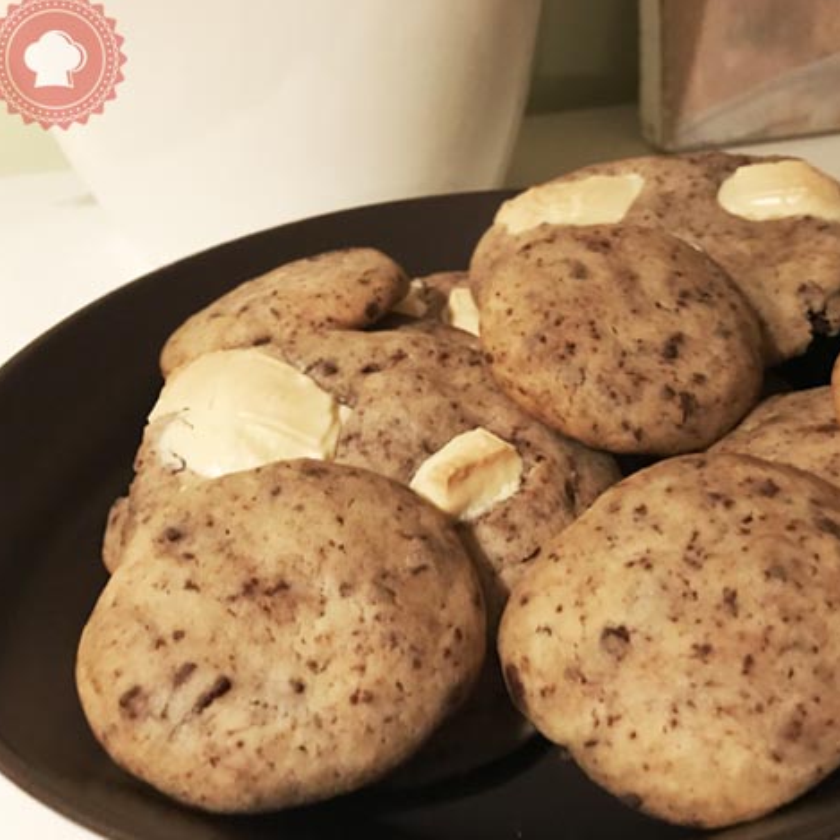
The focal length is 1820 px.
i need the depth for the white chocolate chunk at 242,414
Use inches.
approximately 12.9 in
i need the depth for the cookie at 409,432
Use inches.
approximately 12.9 in
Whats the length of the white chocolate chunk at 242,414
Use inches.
approximately 1.4 in
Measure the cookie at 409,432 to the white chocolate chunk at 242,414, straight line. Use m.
approximately 0.030 m
